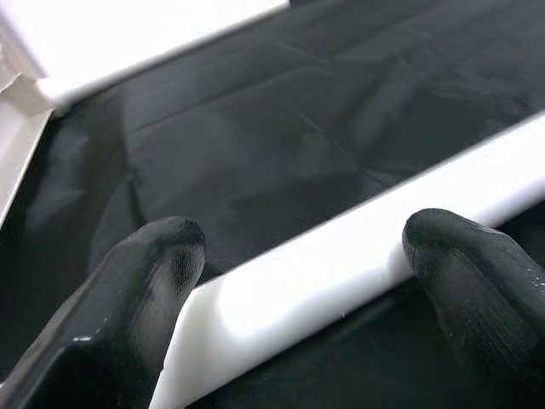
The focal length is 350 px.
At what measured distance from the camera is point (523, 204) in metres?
0.126

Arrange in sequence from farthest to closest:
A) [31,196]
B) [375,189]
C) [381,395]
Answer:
[31,196] > [375,189] > [381,395]

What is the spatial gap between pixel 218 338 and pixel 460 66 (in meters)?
0.248

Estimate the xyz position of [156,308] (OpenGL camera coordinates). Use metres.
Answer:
(-0.024, -0.021, -0.069)

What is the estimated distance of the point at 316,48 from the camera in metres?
0.360

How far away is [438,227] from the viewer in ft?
0.283

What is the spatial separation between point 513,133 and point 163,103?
323 mm

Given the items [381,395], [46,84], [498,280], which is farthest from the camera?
[46,84]

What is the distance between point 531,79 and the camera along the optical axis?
20.9cm

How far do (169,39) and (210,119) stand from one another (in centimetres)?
29.8

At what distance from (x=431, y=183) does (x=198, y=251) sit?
87mm

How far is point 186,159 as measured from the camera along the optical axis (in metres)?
0.250

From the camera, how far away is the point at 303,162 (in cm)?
20.8

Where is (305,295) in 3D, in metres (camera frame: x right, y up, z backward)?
(0.010, -0.029, -0.110)

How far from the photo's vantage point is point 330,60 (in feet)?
1.050

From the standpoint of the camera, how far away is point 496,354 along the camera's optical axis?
6.4 cm

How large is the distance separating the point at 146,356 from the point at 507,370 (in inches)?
2.61

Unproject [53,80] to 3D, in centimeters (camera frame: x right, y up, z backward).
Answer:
(-31.4, 17.3, -48.6)

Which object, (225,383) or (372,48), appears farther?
(372,48)

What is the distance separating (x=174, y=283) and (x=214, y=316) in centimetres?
3.3

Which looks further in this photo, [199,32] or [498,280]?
[199,32]

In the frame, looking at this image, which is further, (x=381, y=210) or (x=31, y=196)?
(x=31, y=196)

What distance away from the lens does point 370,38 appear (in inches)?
13.16
